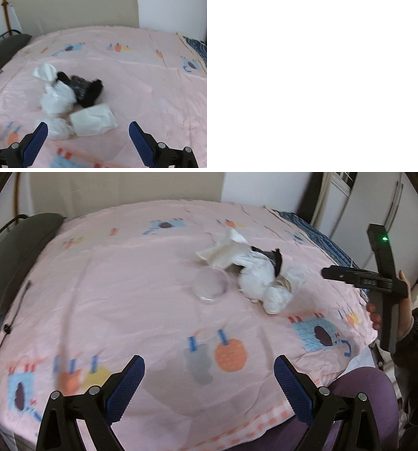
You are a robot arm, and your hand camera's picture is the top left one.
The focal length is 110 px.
**Is the white bag at (57, 99) less than 5 in out from the lens? (yes/no)**
no

**Distance, the white tissue at (93, 120) to the white bag at (57, 99)? Reply in plain English.**
approx 3.2 in

**Say the depth of the spot at (20, 85). Reply in plain English.**
That's 13.0 in.

**From the camera, how far is the white tissue at (93, 120)? Reply in plain English.**
I'd say 7.2 in.

**Is it more than 20 in from the camera to the spot at (27, 30)? (yes/no)**
yes

**The spot at (28, 54) closer than 10 in to the lens? (yes/no)**
no

**From the spot at (27, 30), how far is the spot at (132, 24)? Reply in plain English.**
Close to 41.8 in.

